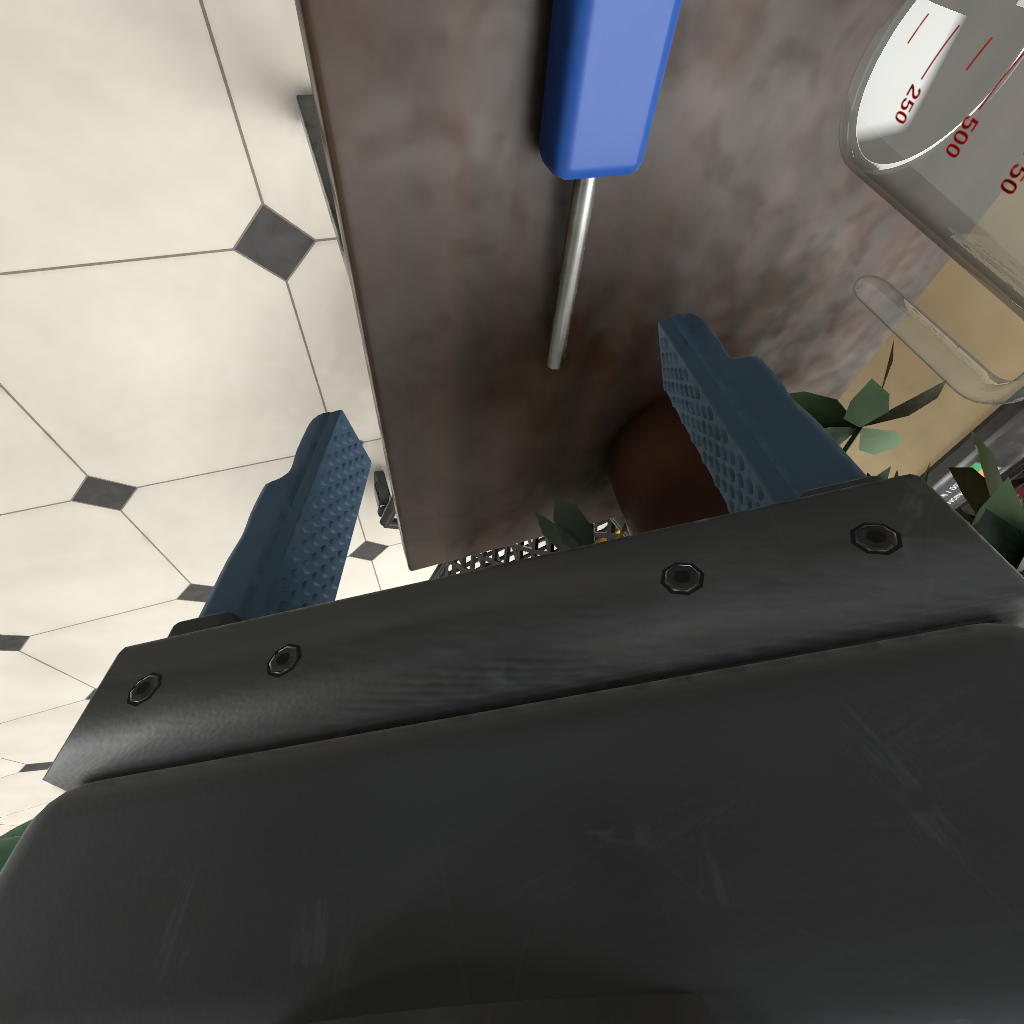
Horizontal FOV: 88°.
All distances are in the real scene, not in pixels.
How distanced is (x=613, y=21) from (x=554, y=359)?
0.142m

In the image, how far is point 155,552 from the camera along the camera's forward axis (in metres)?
1.627

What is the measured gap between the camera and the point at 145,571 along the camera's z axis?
1683 mm

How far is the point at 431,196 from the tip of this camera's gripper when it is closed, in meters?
0.121

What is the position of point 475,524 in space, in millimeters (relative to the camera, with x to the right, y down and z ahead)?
(-30, 10, 432)

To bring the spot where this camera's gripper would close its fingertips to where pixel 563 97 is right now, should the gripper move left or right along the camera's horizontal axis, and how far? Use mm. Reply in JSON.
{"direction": "right", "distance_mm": 21}

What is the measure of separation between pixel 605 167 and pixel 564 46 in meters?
0.041

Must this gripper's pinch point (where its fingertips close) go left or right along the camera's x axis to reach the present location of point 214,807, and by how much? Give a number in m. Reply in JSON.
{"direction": "left", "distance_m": 0.028}

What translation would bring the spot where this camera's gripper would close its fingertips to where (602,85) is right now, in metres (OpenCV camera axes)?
(0.034, -0.114, 0.031)

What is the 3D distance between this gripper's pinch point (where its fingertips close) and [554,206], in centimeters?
13.8

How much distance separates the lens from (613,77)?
0.179 meters

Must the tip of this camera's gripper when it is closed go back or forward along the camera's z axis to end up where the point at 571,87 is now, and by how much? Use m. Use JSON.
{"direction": "forward", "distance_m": 0.030}

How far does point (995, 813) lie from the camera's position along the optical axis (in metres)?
0.037

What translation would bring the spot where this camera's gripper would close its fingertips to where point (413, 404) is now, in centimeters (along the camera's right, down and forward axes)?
(-5.4, -3.0, 15.4)

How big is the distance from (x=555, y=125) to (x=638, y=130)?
3.2 cm

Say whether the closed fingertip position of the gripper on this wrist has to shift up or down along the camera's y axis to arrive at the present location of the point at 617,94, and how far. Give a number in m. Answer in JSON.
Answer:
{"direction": "up", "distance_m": 0.114}

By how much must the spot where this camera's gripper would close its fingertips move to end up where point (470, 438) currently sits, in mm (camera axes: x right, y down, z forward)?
(-25, -16, 195)

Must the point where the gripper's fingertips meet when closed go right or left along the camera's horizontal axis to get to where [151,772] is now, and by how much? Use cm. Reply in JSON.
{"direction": "left", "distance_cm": 4.0}

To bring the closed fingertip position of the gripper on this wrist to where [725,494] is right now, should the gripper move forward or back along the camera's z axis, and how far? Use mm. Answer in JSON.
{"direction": "back", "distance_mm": 40}

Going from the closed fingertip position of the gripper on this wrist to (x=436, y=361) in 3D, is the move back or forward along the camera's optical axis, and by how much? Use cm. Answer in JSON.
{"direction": "forward", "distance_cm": 13.5}
